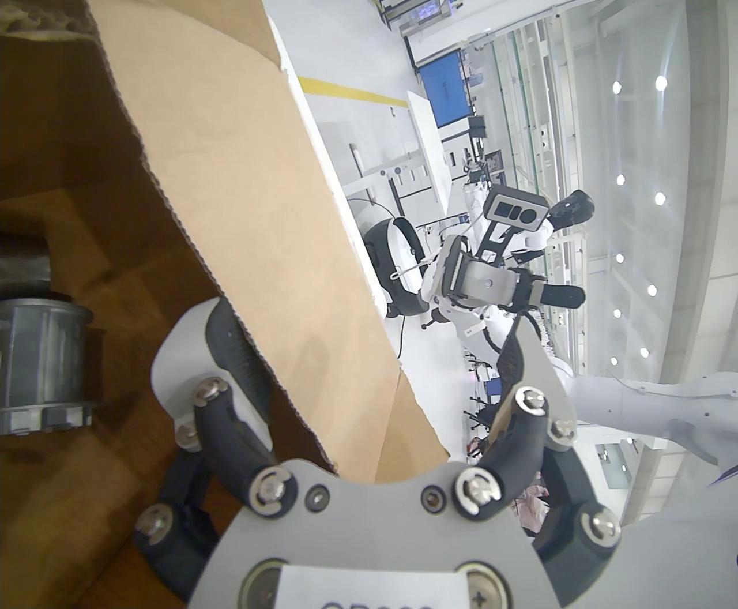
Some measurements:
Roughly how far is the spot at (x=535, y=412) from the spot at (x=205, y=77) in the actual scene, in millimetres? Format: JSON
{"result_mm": 168}
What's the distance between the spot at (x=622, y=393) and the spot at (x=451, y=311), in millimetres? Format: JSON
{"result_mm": 347}
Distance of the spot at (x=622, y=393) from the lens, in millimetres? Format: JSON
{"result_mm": 443}
